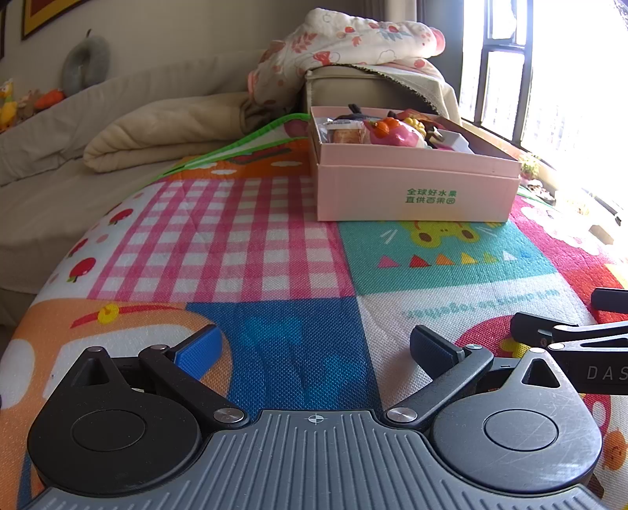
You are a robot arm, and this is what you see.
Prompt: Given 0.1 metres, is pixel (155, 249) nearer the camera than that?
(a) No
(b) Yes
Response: a

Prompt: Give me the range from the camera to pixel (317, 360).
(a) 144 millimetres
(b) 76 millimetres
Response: a

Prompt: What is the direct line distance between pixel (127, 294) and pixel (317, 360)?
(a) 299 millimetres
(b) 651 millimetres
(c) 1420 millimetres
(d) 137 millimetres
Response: d

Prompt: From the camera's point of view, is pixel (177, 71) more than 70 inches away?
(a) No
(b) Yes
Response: a

